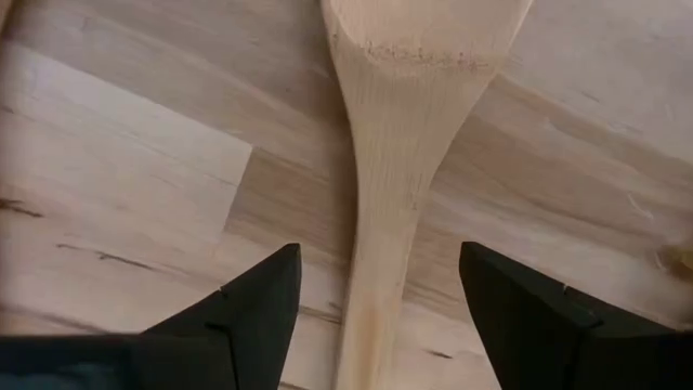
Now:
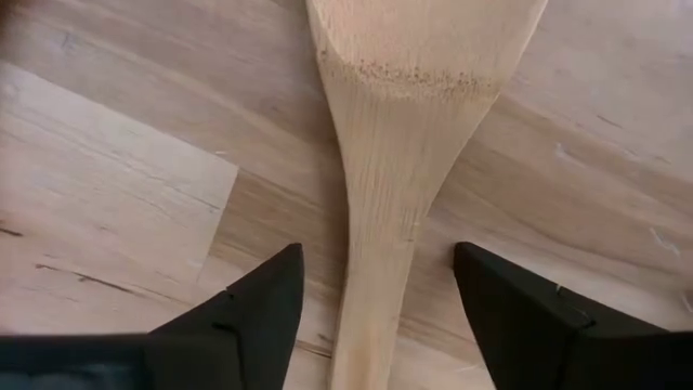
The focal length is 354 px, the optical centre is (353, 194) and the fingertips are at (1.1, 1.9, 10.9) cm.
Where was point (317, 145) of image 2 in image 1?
[326, 123]
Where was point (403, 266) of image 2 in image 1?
[407, 236]
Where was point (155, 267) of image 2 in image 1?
[172, 243]
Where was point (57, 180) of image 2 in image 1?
[77, 162]
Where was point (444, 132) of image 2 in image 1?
[445, 109]
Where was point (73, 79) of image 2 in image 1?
[91, 63]
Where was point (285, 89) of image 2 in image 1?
[296, 70]
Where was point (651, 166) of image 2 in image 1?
[628, 137]
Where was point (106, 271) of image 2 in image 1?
[125, 249]
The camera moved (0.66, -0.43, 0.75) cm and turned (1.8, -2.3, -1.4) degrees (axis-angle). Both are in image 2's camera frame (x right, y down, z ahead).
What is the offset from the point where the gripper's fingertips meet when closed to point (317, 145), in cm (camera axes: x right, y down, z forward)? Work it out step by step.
Same point in image 1: (326, 123)
Lens distortion: small
With the camera's turn undone = (326, 123) rotated by (-1.8, 2.3, 1.4) degrees = (342, 134)
Disparity in x = 342 − 317 = 25 px
Pixels from centre = 342 − 353 = -11 px
Depth = (focal length × move right − pixels from centre × move ahead) ÷ disparity = (354 × 0.66 − (-11) × 0.75) ÷ 25 = (233.64 − (-8.25)) ÷ 25 = 241.89 ÷ 25 = 9.7 cm
Right of the camera = (x − centre x) × depth ÷ focal length = (317 − 353) × 9.7 ÷ 354 = -1.0 cm
Down from the camera = (y − centre y) × depth ÷ focal length = (145 − 194) × 9.7 ÷ 354 = -1.3 cm
From the fingertips = (right, down, depth) − fingertips = (-1.0, -1.3, 9.7) − (1.1, 1.9, 10.9) = (-2.1, -3.2, -1.2) cm
Is that point where the fingertips would close? no
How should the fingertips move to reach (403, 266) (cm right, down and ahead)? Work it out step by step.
Same point in image 1: (407, 236)
Lens distortion: small
With the camera's turn undone = (407, 236) rotated by (-1.8, 2.3, 1.4) degrees = (421, 249)
Disparity in x = 421 − 403 = 18 px
Pixels from centre = 421 − 353 = 68 px
Depth = (focal length × move right − pixels from centre × move ahead) ÷ disparity = (354 × 0.66 − 68 × 0.75) ÷ 18 = (233.64 − 51) ÷ 18 = 182.64 ÷ 18 = 10.1 cm
Right of the camera = (x − centre x) × depth ÷ focal length = (403 − 353) × 10.1 ÷ 354 = 1.4 cm
Down from the camera = (y − centre y) × depth ÷ focal length = (266 − 194) × 10.1 ÷ 354 = 2.1 cm
From the fingertips = (right, down, depth) − fingertips = (1.4, 2.1, 10.1) − (1.1, 1.9, 10.9) = (0.3, 0.2, -0.8) cm
Is that point where the fingertips would close? yes
